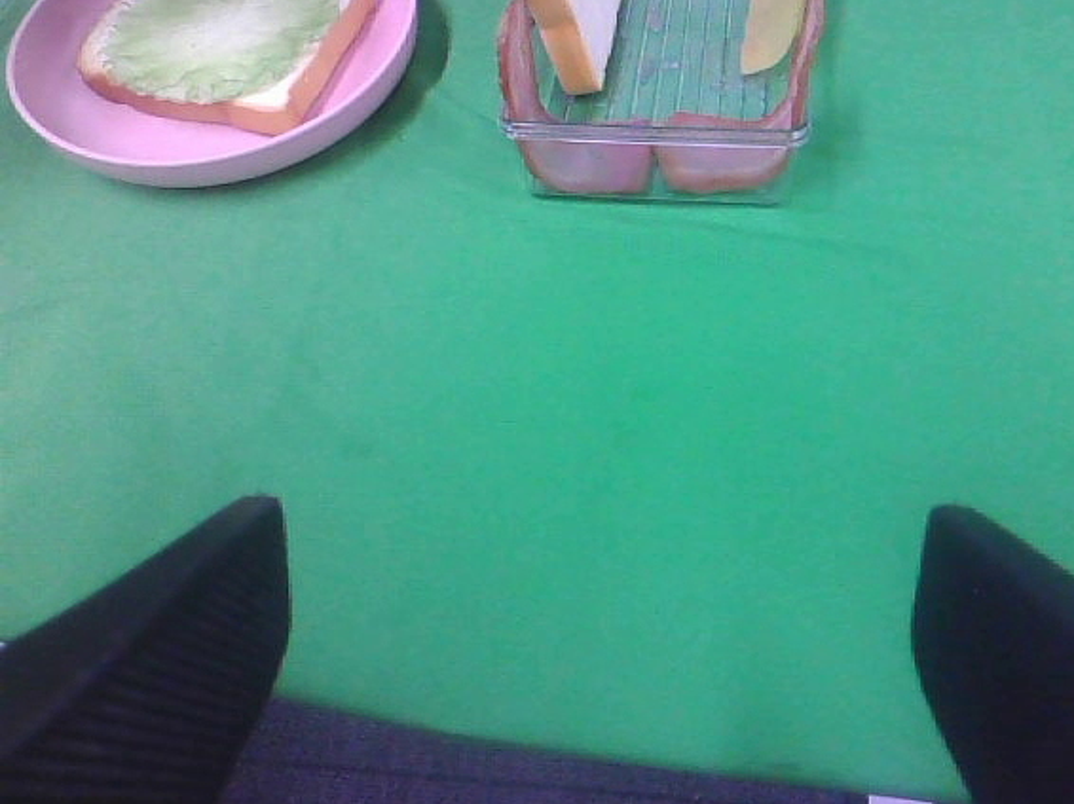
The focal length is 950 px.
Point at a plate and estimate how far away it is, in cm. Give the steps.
Position in the image: (133, 146)
Edges: (13, 97), (417, 1)
Size in the image = sqrt((417 - 13)^2 + (97 - 1)^2) = 415 px
True size: about 20.1 cm
Depth = focal length * true size / size in the image = 950 * 20.1 / 415 = 46.0 cm
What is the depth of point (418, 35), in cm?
51.6
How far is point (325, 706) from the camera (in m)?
0.32
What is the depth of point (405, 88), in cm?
49.2
